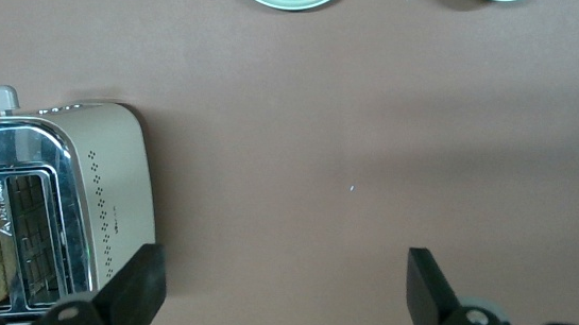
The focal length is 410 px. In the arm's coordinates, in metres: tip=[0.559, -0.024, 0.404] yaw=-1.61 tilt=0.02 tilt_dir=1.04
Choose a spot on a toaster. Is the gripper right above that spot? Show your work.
Toaster: pixel (62, 170)
Spot straight below the gripper: (310, 135)
Offset right in the picture ≈ -0.240 m
Offset up in the picture ≈ -0.006 m
Picture right, in the arm's axes = (cos(yaw), sin(yaw)) = (cos(-1.61), sin(-1.61)) = (-0.039, -0.999)
Picture up, in the arm's axes = (-sin(yaw), cos(yaw)) = (0.999, -0.039)
Move = offset right * picture right + offset up * picture up = -0.240 * (-0.039, -0.999) + (-0.006) * (0.999, -0.039) = (0.003, 0.240) m
Goal = tip + move = (0.559, -0.024) + (0.003, 0.240) = (0.562, 0.216) m
Length of the move = sqrt(0.003^2 + 0.240^2) = 0.240 m
Lined up (within 0.02 m)? 0.240 >= 0.02, so no
